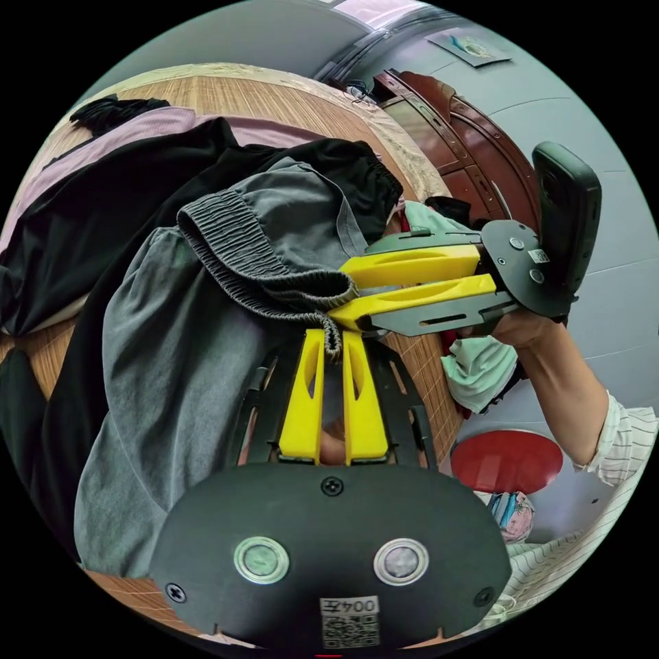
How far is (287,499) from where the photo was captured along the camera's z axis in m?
0.042

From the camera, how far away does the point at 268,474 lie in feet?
0.155

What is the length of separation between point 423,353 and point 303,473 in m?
0.494

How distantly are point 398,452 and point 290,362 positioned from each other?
0.064 metres

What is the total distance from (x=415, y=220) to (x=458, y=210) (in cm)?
47.4

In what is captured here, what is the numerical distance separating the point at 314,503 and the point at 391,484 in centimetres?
2.3

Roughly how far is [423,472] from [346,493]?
25 millimetres

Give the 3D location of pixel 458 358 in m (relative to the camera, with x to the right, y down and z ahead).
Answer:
(0.369, 0.067, 0.500)

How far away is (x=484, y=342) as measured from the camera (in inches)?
17.04

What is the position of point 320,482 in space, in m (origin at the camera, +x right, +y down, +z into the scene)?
(-0.004, 0.043, 0.047)

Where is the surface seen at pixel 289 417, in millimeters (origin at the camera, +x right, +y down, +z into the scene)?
(-17, 32, 71)

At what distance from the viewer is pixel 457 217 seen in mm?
691

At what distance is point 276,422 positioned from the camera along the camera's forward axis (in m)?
0.069

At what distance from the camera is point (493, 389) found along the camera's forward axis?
0.517 m

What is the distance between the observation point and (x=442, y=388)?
53.1 cm

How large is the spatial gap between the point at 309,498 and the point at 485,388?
2.285 feet

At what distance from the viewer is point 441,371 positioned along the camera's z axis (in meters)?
0.534

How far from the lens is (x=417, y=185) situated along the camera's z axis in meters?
0.750
